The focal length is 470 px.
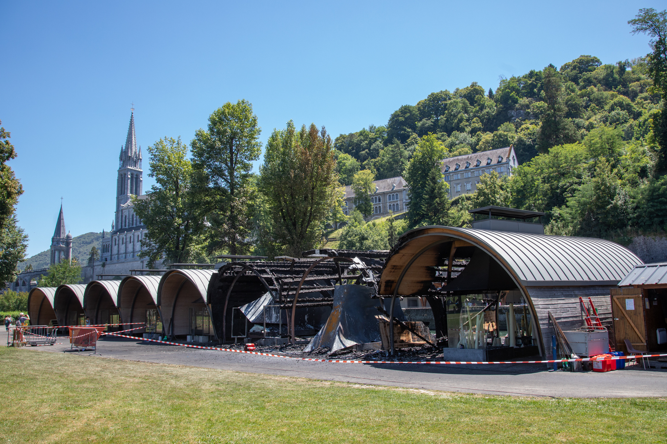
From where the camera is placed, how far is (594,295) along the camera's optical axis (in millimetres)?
15607

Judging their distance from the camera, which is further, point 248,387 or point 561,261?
point 561,261

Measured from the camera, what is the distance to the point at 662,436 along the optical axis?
6.06 meters

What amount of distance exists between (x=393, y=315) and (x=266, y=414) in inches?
406

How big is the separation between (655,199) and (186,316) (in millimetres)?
34622

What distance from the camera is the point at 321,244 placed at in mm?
43362

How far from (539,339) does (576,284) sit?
9.13 feet

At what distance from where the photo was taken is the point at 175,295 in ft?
97.6

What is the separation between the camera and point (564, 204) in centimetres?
4892

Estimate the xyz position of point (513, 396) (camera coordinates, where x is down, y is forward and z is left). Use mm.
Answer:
(3372, 9053, -3481)

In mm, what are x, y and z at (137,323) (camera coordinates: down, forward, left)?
(7196, 33332, 13869)

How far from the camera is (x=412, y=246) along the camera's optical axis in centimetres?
1724

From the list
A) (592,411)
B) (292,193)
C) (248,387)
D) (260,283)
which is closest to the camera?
(592,411)

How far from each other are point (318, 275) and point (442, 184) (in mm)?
47617

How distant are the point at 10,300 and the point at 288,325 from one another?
7177cm

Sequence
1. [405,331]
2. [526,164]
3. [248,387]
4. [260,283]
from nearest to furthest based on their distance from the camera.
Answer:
[248,387]
[405,331]
[260,283]
[526,164]

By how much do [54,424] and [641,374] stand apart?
1282 centimetres

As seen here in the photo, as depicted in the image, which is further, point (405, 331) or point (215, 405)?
point (405, 331)

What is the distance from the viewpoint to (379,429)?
6.92 metres

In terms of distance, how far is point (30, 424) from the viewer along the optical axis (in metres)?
7.73

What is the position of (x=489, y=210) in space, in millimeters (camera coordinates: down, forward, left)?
(-481, 18743, -6252)

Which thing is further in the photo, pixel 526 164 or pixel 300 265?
pixel 526 164

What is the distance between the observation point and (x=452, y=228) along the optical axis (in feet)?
49.9
